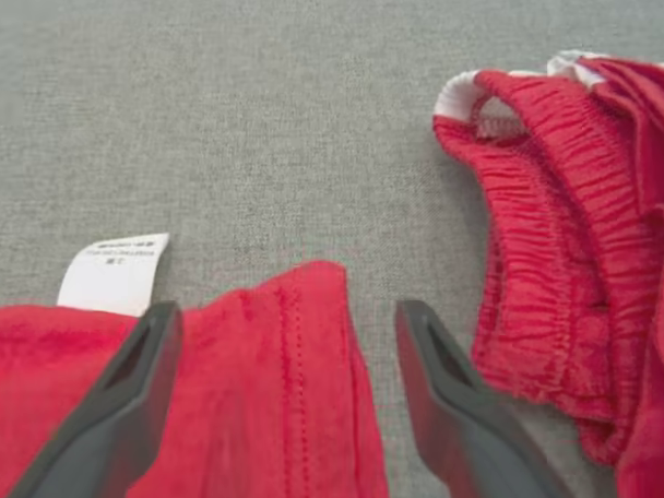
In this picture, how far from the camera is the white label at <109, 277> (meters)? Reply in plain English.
In camera coordinates, the white label at <109, 277> has a depth of 0.16 meters.
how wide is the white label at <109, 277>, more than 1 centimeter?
yes
